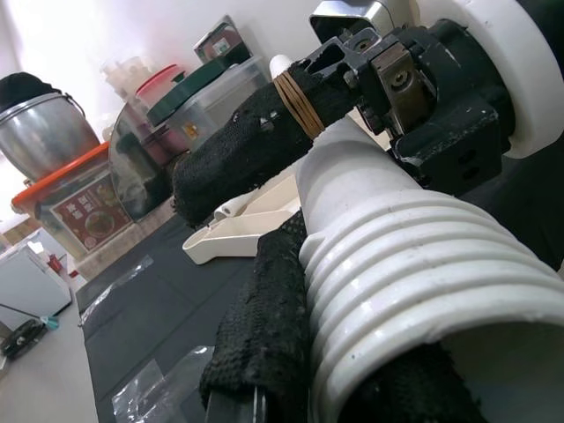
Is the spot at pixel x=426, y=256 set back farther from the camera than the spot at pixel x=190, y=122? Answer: no
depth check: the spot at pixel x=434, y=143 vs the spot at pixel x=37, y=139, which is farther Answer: the spot at pixel x=37, y=139
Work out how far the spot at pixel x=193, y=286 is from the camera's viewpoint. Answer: 529 millimetres
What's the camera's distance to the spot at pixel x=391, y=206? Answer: 69 millimetres
